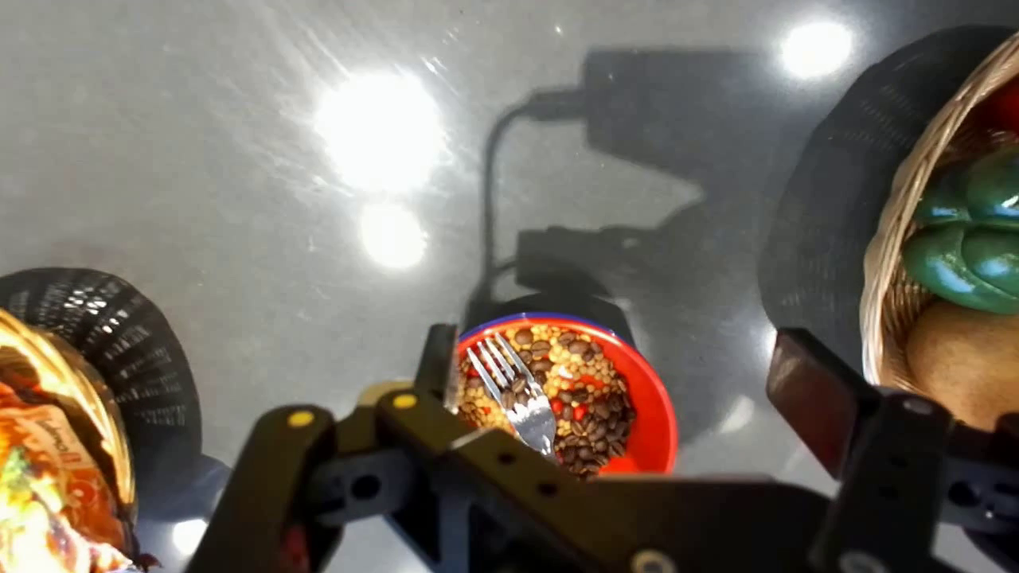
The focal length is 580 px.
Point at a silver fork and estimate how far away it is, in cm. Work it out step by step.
Pixel: (511, 384)
Edge pixels: (504, 408), (539, 385)
Size in the image = √((539 - 504)² + (408 - 385)²) = 42 px
True size ≈ 2.6 cm
Distance from the camera = focal length · true size / size in the image = 580 · 2.6 / 42 = 35.9 cm
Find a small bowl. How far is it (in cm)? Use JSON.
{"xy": [653, 444], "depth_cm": 31.9}
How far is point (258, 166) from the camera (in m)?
0.315
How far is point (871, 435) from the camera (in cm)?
10.0
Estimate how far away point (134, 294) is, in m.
0.334
